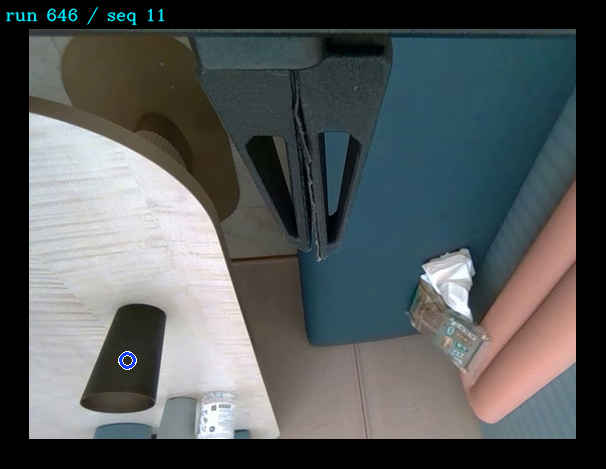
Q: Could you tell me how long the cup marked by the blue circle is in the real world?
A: approximately 133 mm
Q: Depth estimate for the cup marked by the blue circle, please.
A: approximately 437 mm
